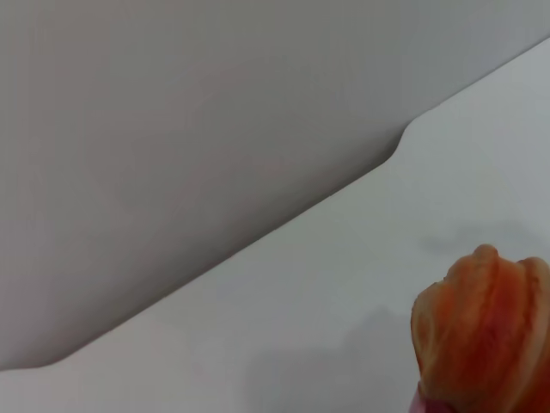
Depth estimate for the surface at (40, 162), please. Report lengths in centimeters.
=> 30.3
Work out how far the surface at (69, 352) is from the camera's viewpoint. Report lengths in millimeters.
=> 419
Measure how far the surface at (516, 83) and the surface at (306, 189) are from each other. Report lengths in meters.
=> 0.225
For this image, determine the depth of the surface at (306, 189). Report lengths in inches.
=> 18.2
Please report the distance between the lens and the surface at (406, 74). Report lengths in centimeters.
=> 43.9
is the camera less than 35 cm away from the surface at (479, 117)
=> No
